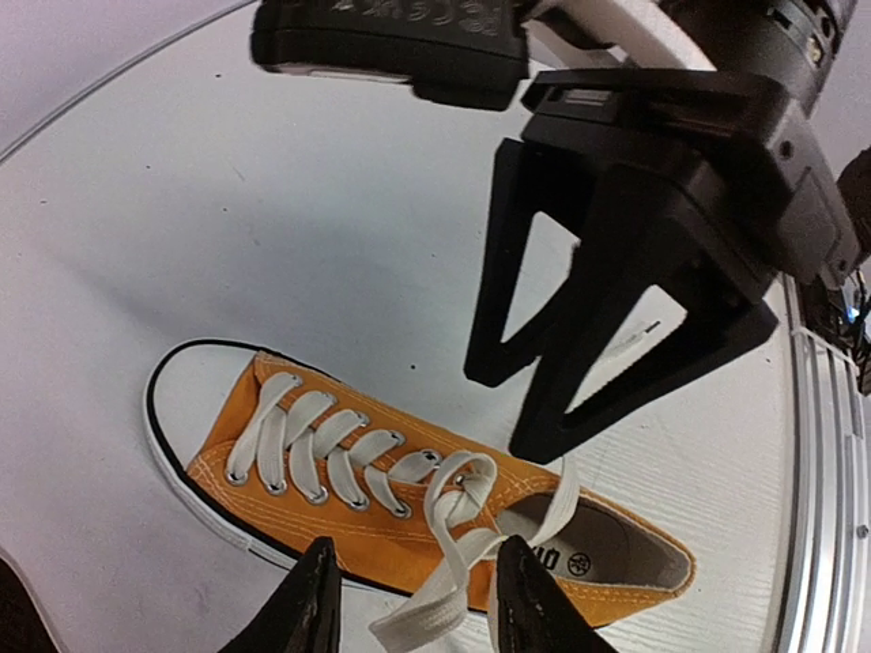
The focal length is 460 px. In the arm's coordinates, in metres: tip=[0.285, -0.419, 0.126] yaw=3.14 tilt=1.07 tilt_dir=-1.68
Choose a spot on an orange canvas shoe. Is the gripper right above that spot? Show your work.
Orange canvas shoe: at (282, 456)
Going straight down, the gripper lands at: (387, 574)
Error right in the image: about -0.043 m
Error up in the image: about 0.042 m
Image right, in the arm's axes = (cos(yaw), sin(yaw)) = (cos(3.14), sin(3.14)) = (-1.000, 0.002)
Image up, in the arm's axes = (-sin(yaw), cos(yaw)) = (-0.002, -1.000)
Move = error right * image right + error up * image up = -0.043 * (-1.000, 0.002) + 0.042 * (-0.002, -1.000) = (0.043, -0.042) m
Goal = tip + move = (0.285, -0.419) + (0.043, -0.042) = (0.328, -0.461) m
Distance to move = sqrt(0.043^2 + (-0.042)^2) = 0.060 m
Lined up (within 0.02 m)? 0.060 >= 0.02, so no
